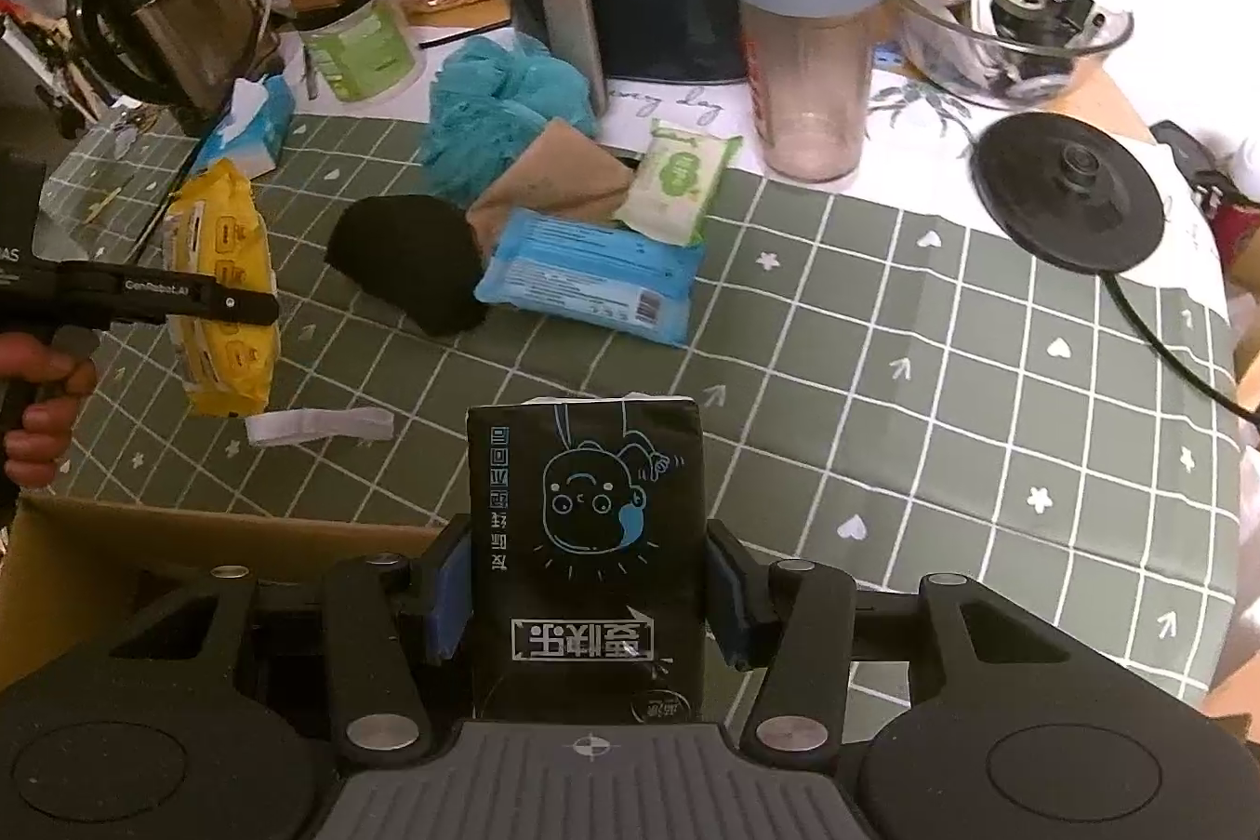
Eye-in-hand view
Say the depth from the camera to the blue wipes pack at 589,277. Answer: 40.2 centimeters
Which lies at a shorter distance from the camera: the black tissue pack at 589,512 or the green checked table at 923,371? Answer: the black tissue pack
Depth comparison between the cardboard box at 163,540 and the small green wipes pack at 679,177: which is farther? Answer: the small green wipes pack
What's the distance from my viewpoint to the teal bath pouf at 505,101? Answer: 40.5 centimeters
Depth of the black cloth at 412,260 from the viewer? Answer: 41.0 centimeters
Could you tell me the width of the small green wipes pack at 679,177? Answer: 5.1 centimeters
